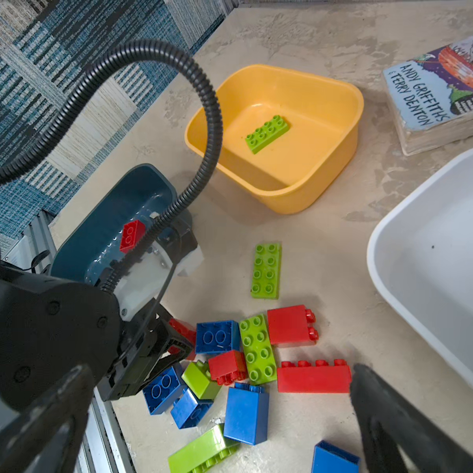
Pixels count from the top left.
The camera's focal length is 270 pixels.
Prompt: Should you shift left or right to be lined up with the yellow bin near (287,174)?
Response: Going by the photo, right.

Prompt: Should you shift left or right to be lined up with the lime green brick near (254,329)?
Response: Going by the photo, right.

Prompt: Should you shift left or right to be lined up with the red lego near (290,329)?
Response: Going by the photo, right.

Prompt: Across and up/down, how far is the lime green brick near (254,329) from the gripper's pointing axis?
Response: It's 3.4 centimeters to the right and 13.4 centimeters down in the gripper's frame.

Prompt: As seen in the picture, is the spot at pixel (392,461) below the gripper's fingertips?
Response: Yep.

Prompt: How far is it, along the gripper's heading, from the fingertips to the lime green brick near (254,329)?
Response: About 16.1 centimeters, forward only.

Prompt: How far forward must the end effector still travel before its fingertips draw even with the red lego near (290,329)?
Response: About 13.8 centimeters, forward only.

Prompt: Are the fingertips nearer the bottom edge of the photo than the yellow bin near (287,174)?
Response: Yep.

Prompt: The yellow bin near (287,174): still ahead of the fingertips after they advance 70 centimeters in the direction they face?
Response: nope

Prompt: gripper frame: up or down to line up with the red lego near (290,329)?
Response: In the gripper frame, pointing straight at the red lego near (290,329) requires the gripper to move down.

